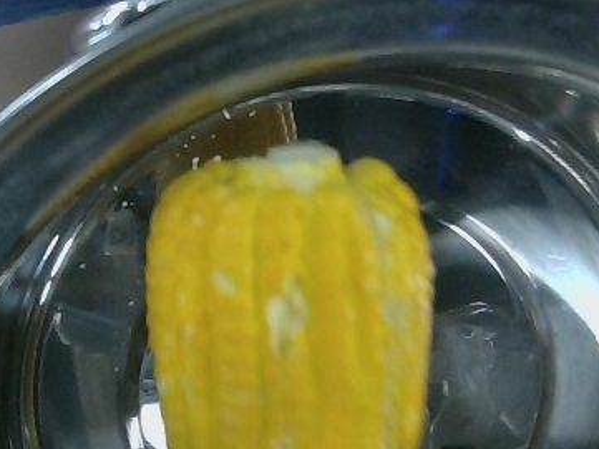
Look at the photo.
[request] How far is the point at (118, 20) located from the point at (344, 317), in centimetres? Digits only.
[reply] 6.8
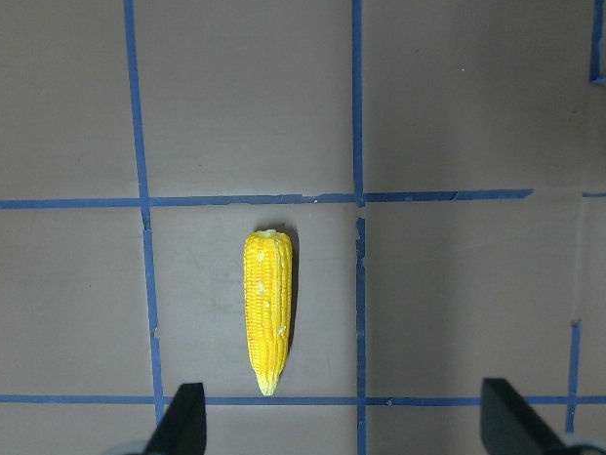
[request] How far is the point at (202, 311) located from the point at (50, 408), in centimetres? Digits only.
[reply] 23.1
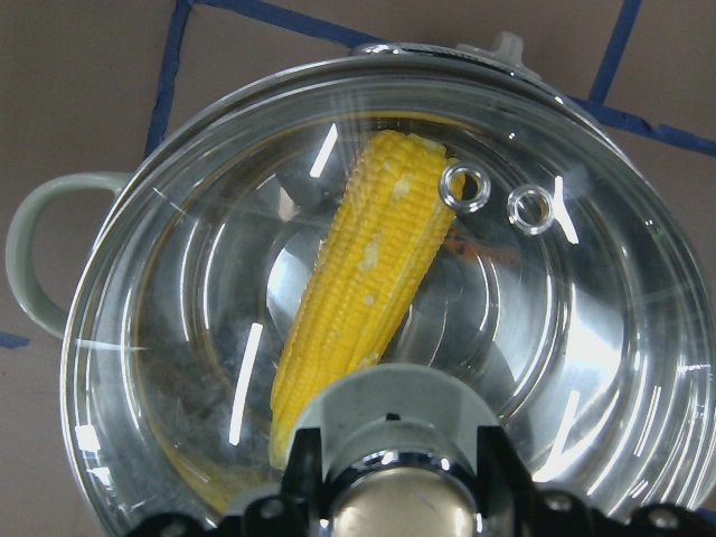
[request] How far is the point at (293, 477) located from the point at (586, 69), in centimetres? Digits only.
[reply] 28.2
